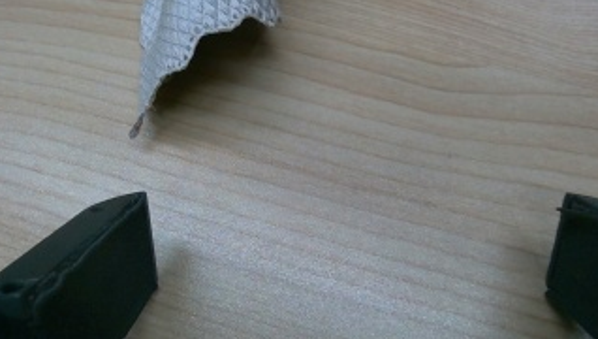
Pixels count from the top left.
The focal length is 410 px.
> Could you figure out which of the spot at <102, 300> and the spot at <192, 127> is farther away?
The spot at <192, 127>.
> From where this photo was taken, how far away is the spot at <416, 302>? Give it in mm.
92 mm.
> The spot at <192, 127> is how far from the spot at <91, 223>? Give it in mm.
51 mm.
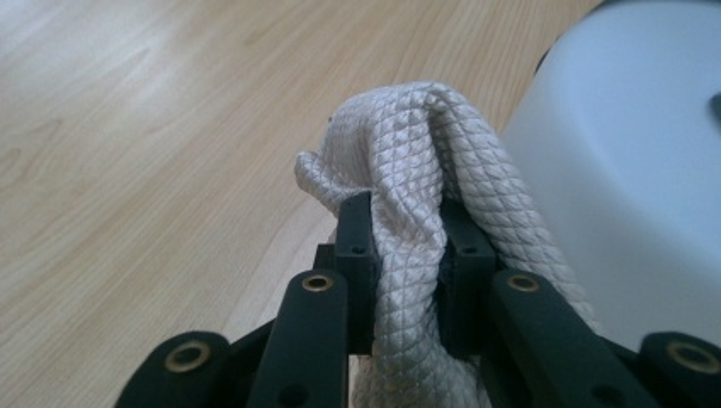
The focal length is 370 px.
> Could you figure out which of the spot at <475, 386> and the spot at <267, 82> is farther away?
The spot at <267, 82>.
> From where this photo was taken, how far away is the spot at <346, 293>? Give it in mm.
68 mm.
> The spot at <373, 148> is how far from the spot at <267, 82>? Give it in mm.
171 mm.
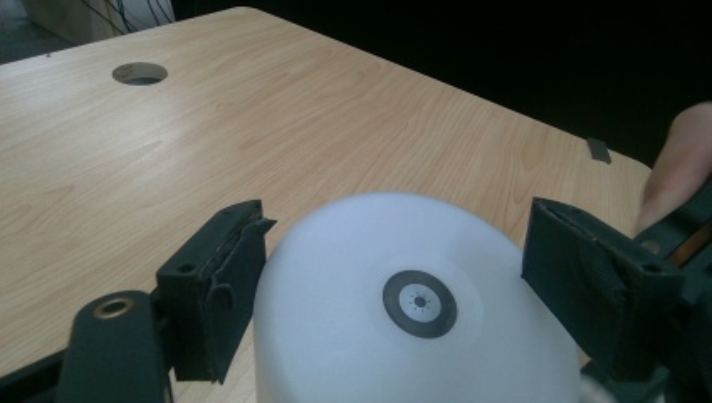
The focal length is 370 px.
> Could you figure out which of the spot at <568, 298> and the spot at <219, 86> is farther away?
The spot at <219, 86>.
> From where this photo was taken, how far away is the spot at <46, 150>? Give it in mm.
269 mm.
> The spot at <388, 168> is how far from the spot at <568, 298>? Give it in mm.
255 mm.
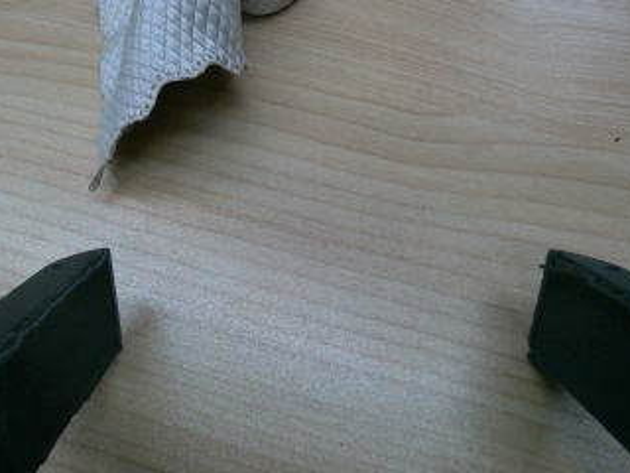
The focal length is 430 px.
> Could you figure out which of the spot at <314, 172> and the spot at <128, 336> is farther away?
The spot at <314, 172>.
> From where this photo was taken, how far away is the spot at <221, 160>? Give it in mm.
117 mm.
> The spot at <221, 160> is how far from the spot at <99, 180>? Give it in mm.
32 mm.
